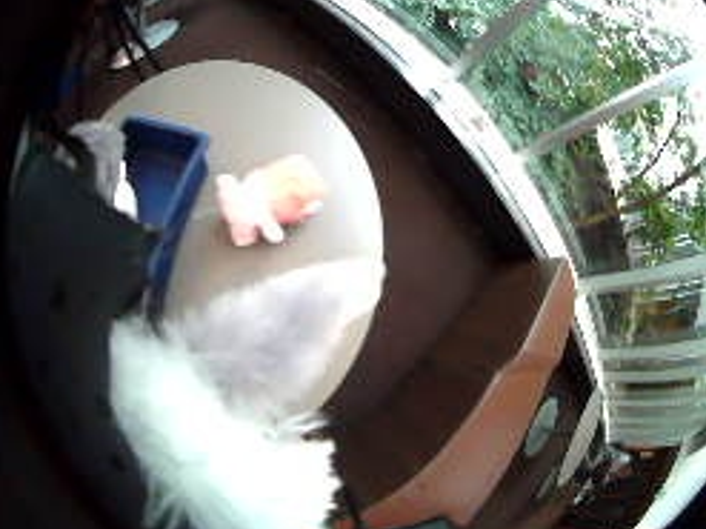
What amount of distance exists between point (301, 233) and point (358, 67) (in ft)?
4.094

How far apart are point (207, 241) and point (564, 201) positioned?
1.671 meters

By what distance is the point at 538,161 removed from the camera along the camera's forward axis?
87.8cm

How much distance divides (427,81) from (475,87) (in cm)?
30.2

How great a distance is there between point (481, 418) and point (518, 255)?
914mm

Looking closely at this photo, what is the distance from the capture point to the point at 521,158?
0.907 m

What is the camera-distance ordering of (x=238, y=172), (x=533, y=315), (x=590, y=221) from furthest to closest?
(x=590, y=221), (x=533, y=315), (x=238, y=172)

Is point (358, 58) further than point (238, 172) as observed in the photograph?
Yes

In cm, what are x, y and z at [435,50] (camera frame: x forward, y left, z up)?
(82.2, -42.8, 127.0)

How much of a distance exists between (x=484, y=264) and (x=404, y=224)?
0.554m

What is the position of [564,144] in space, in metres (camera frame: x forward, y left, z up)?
(0.675, -1.109, 0.621)

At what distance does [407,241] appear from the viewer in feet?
3.238

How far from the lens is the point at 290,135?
1.400 feet

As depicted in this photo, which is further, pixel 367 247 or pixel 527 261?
pixel 527 261

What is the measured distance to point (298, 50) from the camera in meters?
1.006

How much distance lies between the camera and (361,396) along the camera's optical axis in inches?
32.93

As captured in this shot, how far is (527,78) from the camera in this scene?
1.960ft

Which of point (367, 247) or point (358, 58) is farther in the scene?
point (358, 58)

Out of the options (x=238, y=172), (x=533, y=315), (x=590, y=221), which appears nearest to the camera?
(x=238, y=172)

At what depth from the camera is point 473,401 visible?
1.808 ft

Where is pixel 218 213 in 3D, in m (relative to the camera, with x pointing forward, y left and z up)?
(0.373, 0.256, 0.087)

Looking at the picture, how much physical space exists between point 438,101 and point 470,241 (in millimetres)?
782

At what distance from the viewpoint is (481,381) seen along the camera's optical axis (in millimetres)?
588
